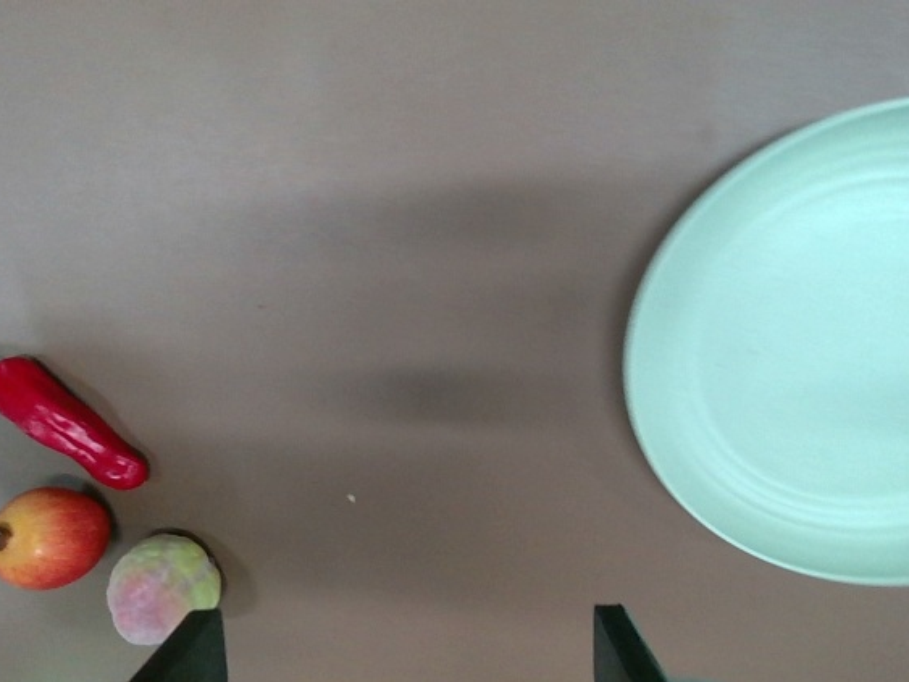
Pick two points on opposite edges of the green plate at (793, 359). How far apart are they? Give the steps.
Physical size ≈ 21.1 cm
Edges: (793, 133), (793, 569)
Size in pixels = 569 − 133 = 436 px
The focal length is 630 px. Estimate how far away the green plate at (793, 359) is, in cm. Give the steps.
Depth = focal length × physical size / size in pixels = 630 × 21.1 / 436 = 30.5 cm
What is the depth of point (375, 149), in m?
0.34
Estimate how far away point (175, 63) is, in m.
0.36
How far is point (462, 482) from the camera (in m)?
0.39
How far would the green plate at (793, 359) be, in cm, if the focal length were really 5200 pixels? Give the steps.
Depth = focal length × physical size / size in pixels = 5200 × 21.1 / 436 = 251.7 cm
